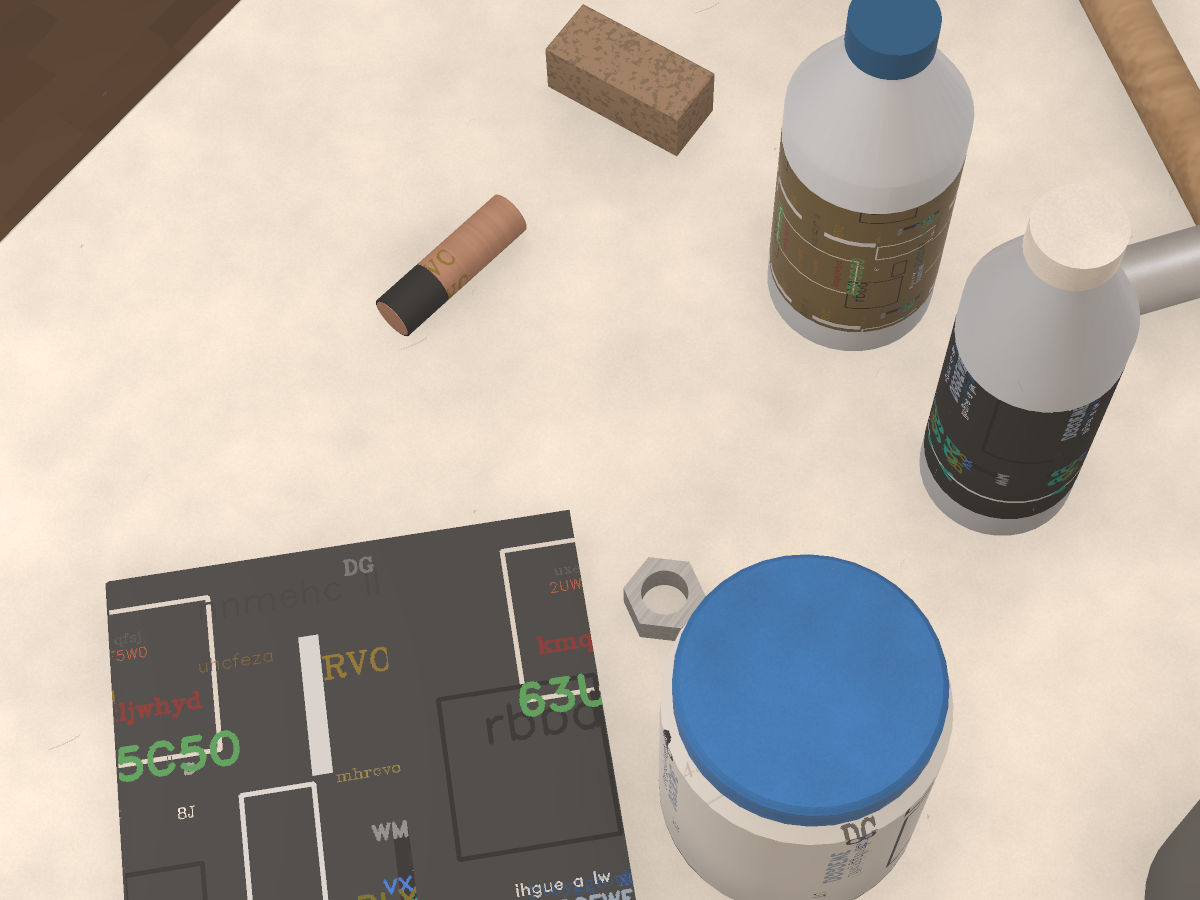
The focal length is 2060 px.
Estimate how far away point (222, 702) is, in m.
0.72
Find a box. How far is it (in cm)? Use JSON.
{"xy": [630, 79], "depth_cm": 81.5}
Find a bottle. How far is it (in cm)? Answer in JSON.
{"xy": [868, 177], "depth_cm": 68.7}
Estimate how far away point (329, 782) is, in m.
0.70
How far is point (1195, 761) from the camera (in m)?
0.72
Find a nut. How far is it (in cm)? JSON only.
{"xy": [657, 577], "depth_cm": 74.1}
